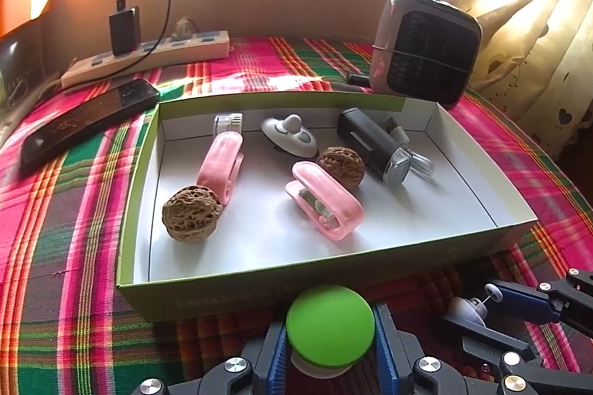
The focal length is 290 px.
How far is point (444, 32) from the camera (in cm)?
22.6
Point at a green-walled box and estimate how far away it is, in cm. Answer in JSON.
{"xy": [219, 297], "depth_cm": 10.8}
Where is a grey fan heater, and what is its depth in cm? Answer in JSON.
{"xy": [427, 54], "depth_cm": 24.5}
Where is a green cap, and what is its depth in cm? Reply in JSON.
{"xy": [329, 325], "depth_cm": 10.0}
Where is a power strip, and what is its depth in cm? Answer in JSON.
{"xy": [144, 59], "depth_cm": 26.3}
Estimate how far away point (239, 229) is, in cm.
15.3
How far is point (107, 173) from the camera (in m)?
0.161
